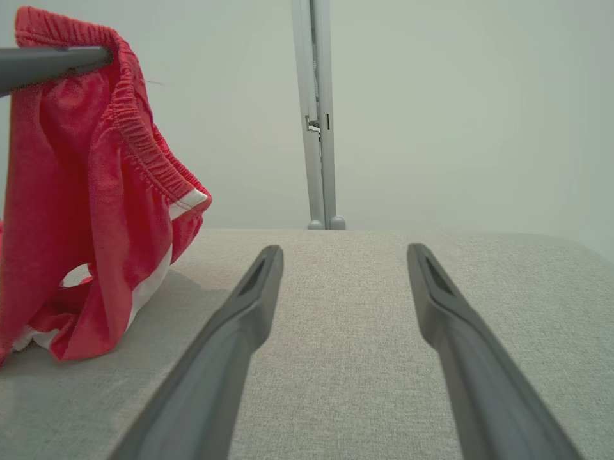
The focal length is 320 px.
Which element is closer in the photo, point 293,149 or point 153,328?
point 153,328

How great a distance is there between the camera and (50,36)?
17.7cm

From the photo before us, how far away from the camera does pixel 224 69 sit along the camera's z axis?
67.5 cm

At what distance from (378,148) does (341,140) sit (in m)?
0.086

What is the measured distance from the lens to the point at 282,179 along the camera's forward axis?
0.767 meters

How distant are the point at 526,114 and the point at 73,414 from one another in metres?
0.850

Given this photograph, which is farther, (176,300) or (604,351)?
(176,300)

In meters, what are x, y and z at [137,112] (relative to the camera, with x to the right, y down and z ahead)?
(-0.103, -0.072, 0.198)

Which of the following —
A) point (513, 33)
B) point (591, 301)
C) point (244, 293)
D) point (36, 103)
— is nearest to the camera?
point (244, 293)

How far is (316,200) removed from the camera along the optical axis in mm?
784

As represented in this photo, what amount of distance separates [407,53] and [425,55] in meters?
0.037

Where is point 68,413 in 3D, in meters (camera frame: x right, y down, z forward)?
(-0.174, 0.134, 0.236)

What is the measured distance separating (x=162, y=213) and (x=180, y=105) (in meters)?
0.584

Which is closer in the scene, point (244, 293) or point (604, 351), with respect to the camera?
point (244, 293)

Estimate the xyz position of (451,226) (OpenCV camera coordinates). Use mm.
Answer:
(368, -9, 770)

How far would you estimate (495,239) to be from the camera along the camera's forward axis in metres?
0.424

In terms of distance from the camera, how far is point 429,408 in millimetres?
213

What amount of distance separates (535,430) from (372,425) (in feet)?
0.611

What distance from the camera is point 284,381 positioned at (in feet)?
0.790

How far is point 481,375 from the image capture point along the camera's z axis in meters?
0.059

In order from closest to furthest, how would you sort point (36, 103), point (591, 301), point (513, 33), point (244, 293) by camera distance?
point (244, 293) → point (36, 103) → point (591, 301) → point (513, 33)

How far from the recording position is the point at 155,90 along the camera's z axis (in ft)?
2.350

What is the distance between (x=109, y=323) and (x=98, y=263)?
0.193 ft
